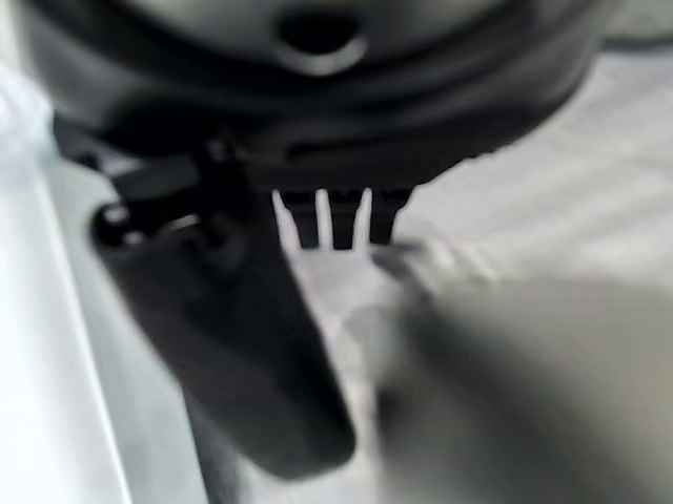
Input: Can you tell how far pixel <357, 258> is from the camera (cm)? Digits only.
Output: 60.3
Input: How far do you reckon pixel <412, 226> is from pixel <44, 106> (cm)? Digits only.
Output: 52.8
Input: pixel <446, 218> vs pixel <189, 368>, which is further away
Output: pixel <446, 218>
Input: need distance pixel <357, 258> to pixel <189, 368>
Use cm. Digits only.
Output: 54.6
